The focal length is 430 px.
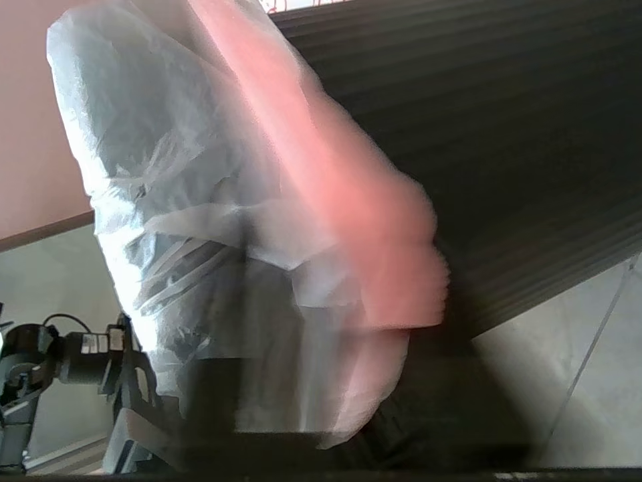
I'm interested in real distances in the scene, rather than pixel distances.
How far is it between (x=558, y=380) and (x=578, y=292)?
0.314 ft

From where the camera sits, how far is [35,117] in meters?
0.624

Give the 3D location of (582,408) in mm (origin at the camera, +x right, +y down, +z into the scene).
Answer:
(215, 139, 370)

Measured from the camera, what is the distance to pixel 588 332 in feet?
1.107

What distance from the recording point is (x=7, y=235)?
2.305ft

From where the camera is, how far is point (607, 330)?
320 mm

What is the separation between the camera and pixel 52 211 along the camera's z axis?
27.99 inches

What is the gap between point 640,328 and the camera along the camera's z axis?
0.972 feet

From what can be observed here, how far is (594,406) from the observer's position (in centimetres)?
35.5

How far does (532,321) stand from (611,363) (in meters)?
0.072

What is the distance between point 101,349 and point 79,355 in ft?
0.118

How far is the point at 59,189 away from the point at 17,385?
33.5 cm

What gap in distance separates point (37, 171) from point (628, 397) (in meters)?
0.803

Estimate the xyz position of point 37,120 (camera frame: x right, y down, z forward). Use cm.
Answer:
(-44.2, -18.7, 62.6)

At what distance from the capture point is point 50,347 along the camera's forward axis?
69.3 cm

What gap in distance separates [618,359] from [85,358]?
2.409 feet

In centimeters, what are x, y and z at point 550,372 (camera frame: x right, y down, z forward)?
(20.0, 11.6, 39.2)

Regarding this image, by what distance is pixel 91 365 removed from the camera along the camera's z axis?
0.704 meters
